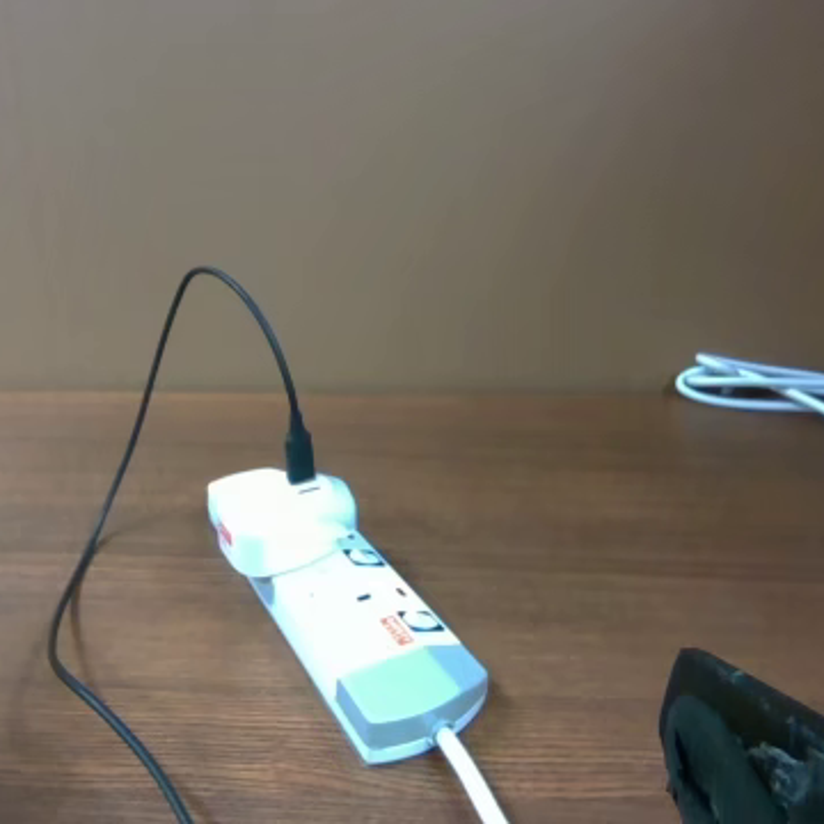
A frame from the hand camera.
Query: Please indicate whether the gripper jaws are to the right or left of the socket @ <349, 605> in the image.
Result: left
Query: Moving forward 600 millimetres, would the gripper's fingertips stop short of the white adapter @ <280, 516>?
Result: no
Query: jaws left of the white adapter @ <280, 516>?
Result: no
